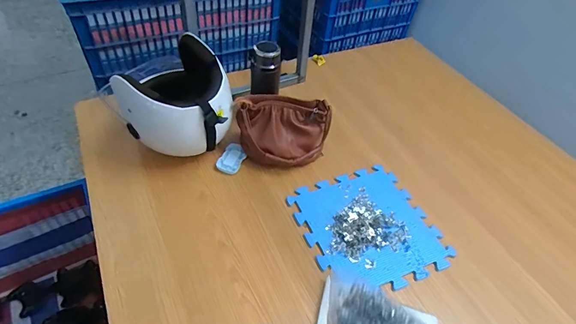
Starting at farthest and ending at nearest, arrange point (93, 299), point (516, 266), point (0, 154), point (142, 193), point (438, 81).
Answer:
1. point (0, 154)
2. point (93, 299)
3. point (438, 81)
4. point (516, 266)
5. point (142, 193)

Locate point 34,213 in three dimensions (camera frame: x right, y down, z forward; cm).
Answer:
(-79.4, 16.1, 107.3)

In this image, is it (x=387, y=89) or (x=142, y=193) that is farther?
(x=387, y=89)

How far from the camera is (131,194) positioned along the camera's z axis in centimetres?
72.6

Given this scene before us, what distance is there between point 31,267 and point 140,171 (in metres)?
0.793

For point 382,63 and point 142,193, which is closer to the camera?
point 142,193

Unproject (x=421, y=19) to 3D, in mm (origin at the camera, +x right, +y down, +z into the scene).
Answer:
(681, -727, 1746)

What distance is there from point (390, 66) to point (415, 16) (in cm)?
77.8

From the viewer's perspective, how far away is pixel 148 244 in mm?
668

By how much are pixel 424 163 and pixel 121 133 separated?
0.793 metres

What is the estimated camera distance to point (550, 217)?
33.80 inches

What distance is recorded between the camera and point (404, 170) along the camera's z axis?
960mm

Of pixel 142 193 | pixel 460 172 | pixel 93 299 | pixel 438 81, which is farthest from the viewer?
pixel 93 299

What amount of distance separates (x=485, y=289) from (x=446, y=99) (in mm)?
557

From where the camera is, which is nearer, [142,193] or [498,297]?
[142,193]

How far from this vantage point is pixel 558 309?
77.9 centimetres

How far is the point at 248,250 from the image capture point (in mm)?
688

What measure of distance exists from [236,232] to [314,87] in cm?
54.5

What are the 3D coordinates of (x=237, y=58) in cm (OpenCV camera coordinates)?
(-22.9, -46.7, 154.5)

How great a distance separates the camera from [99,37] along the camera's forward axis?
123.3 cm

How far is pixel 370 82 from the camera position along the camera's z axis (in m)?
1.132

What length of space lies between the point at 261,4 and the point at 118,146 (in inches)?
35.29

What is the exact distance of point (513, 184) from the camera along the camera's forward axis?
91.3 cm
